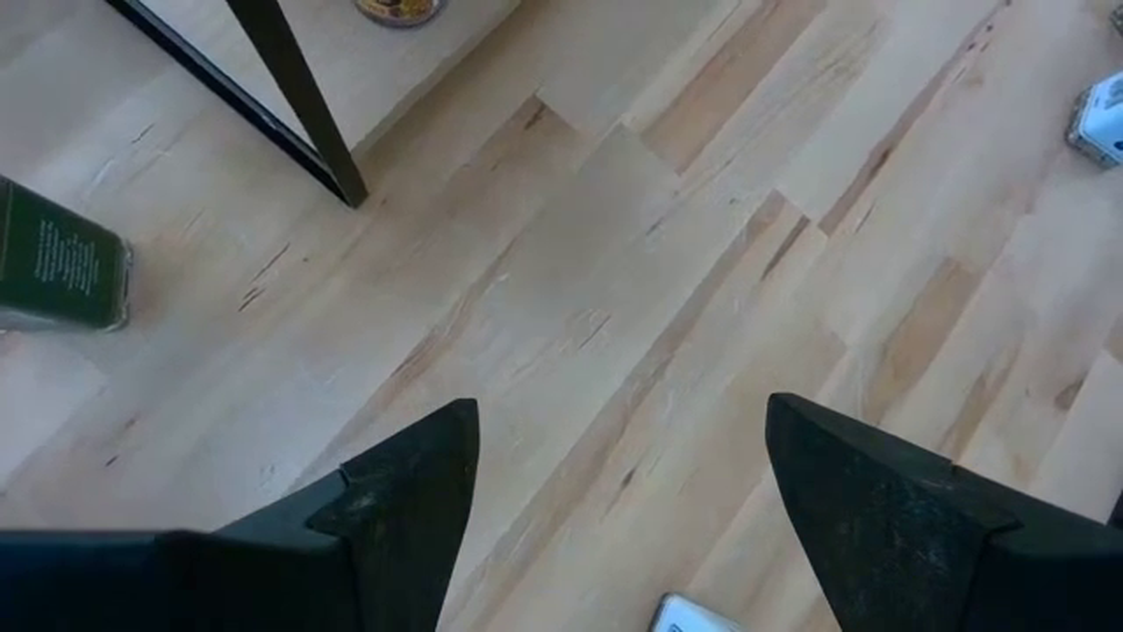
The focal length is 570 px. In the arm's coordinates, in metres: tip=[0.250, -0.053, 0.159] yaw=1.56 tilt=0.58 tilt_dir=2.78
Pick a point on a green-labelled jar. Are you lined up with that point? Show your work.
Green-labelled jar: pixel (64, 264)
Spot straight below the gripper: (510, 425)
Offset right in the picture ~ -0.171 m
Offset up in the picture ~ 0.057 m
Picture right, in the arm's axes = (cos(yaw), sin(yaw)) = (cos(1.56), sin(1.56)) = (0.011, 1.000)
Picture up, in the arm's axes = (-sin(yaw), cos(yaw)) = (-1.000, 0.011)
Move = offset right * picture right + offset up * picture up = -0.171 * (0.011, 1.000) + 0.057 * (-1.000, 0.011) = (-0.059, -0.170) m
New position = tip + move = (0.250, -0.053) + (-0.059, -0.170) = (0.191, -0.223) m
Length of the move = sqrt((-0.059)**2 + (-0.170)**2) = 0.180 m
Lined up (within 0.02 m)? 0.180 >= 0.02, so no
